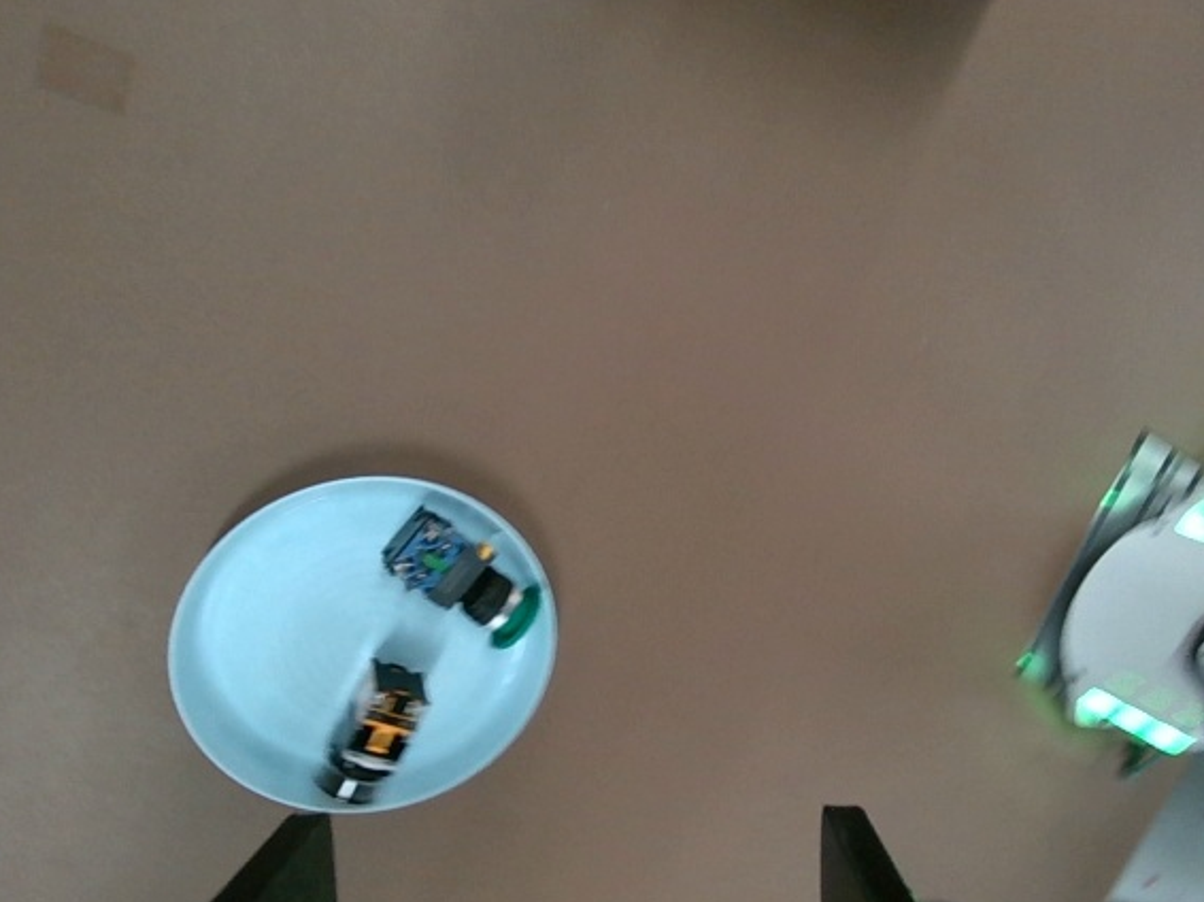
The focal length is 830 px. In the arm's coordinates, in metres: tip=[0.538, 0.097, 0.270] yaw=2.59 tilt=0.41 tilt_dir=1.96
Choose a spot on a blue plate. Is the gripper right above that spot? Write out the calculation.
Blue plate: at (266, 643)
Going straight down, the gripper lands at: (431, 482)
Error right in the picture ≈ -0.088 m
Error up in the picture ≈ -0.079 m
Picture right, in the arm's axes = (cos(yaw), sin(yaw)) = (cos(2.59), sin(2.59)) = (-0.852, 0.524)
Picture up, in the arm's axes = (-sin(yaw), cos(yaw)) = (-0.524, -0.852)
Move = error right * picture right + error up * picture up = -0.088 * (-0.852, 0.524) + (-0.079) * (-0.524, -0.852) = (0.116, 0.021) m
New position = tip + move = (0.538, 0.097) + (0.116, 0.021) = (0.654, 0.118) m
Distance to move = sqrt(0.116^2 + 0.021^2) = 0.118 m
Lined up (within 0.02 m)? 0.118 >= 0.02, so no
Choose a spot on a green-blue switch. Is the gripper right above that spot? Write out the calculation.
Green-blue switch: at (458, 573)
Going straight down, the gripper lands at: (431, 482)
Error right in the picture ≈ 0.008 m
Error up in the picture ≈ -0.045 m
Picture right, in the arm's axes = (cos(yaw), sin(yaw)) = (cos(2.59), sin(2.59)) = (-0.852, 0.524)
Picture up, in the arm's axes = (-sin(yaw), cos(yaw)) = (-0.524, -0.852)
Move = error right * picture right + error up * picture up = 0.008 * (-0.852, 0.524) + (-0.045) * (-0.524, -0.852) = (0.017, 0.043) m
New position = tip + move = (0.538, 0.097) + (0.017, 0.043) = (0.555, 0.140) m
Distance to move = sqrt(0.017^2 + 0.043^2) = 0.046 m
Lined up (within 0.02 m)? 0.046 >= 0.02, so no
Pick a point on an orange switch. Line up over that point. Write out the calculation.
Orange switch: at (383, 732)
Going straight down, the gripper lands at: (431, 482)
Error right in the picture ≈ -0.038 m
Error up in the picture ≈ -0.124 m
Picture right, in the arm's axes = (cos(yaw), sin(yaw)) = (cos(2.59), sin(2.59)) = (-0.852, 0.524)
Picture up, in the arm's axes = (-sin(yaw), cos(yaw)) = (-0.524, -0.852)
Move = error right * picture right + error up * picture up = -0.038 * (-0.852, 0.524) + (-0.124) * (-0.524, -0.852) = (0.097, 0.086) m
New position = tip + move = (0.538, 0.097) + (0.097, 0.086) = (0.635, 0.183) m
Distance to move = sqrt(0.097^2 + 0.086^2) = 0.130 m
Lined up to begin with (within 0.02 m)? 0.130 >= 0.02, so no
